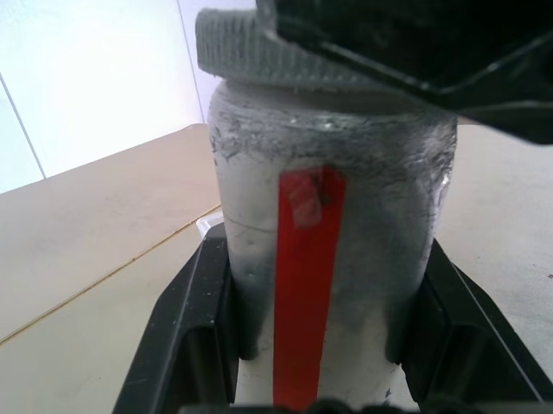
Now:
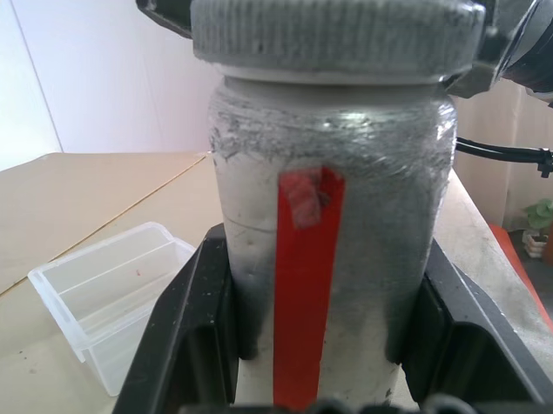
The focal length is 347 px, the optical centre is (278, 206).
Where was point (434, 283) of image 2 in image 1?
on the gripper
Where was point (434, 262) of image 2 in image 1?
on the gripper
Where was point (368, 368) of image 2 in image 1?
on the gripper
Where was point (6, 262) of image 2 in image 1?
[169, 214]
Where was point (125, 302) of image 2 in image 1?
hidden
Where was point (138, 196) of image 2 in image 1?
hidden
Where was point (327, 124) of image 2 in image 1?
moved
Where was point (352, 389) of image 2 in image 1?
moved
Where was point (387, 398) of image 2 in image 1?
on the gripper
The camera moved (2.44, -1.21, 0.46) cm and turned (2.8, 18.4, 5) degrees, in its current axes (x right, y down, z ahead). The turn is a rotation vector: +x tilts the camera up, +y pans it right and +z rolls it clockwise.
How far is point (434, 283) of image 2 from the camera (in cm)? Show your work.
In image 1: it moves with the camera, so can't triangulate
Depth ~ 6.6 cm
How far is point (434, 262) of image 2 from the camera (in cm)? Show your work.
In image 1: it moves with the camera, so can't triangulate
Depth ~ 7.1 cm
